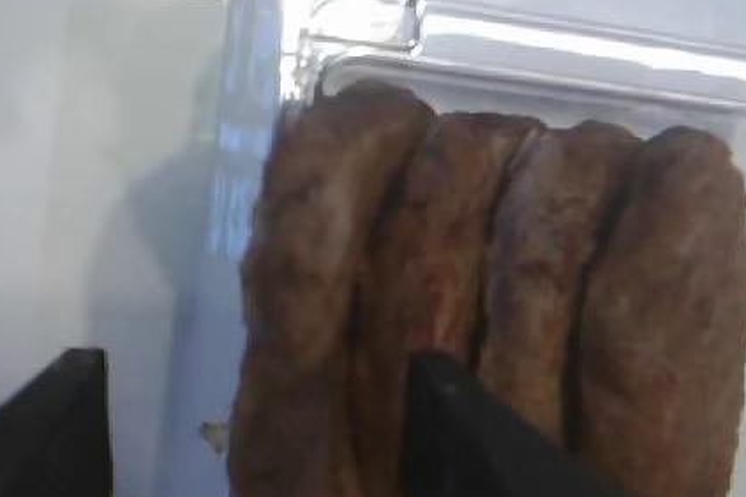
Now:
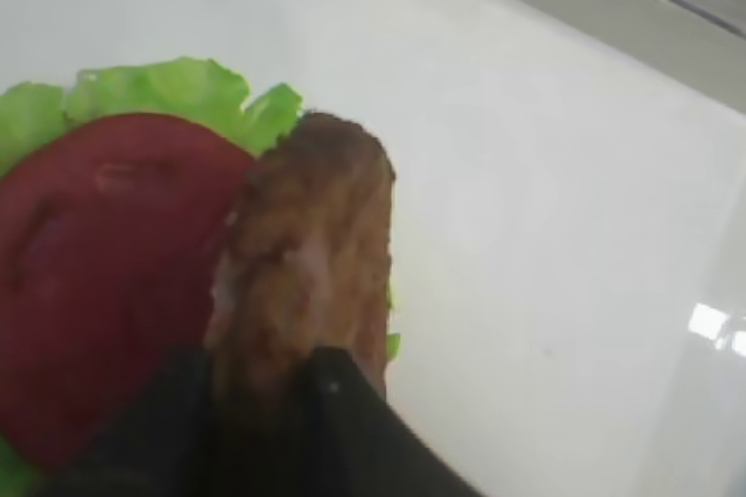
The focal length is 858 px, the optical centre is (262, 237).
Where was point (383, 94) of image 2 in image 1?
out of view
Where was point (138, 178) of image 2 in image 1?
out of view
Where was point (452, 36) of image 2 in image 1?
out of view
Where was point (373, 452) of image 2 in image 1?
on the gripper
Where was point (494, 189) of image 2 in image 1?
out of view
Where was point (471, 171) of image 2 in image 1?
out of view
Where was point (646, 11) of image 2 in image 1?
out of view
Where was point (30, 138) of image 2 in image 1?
out of view
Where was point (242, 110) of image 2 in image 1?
out of view
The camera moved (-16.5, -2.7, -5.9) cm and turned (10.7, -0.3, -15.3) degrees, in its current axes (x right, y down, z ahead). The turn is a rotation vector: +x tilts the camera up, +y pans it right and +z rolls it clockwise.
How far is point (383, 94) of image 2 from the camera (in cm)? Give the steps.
In image 1: out of view, so can't triangulate
Depth ≈ 22.8 cm
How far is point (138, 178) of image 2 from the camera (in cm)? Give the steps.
In image 1: out of view, so can't triangulate
Depth ≈ 18.8 cm
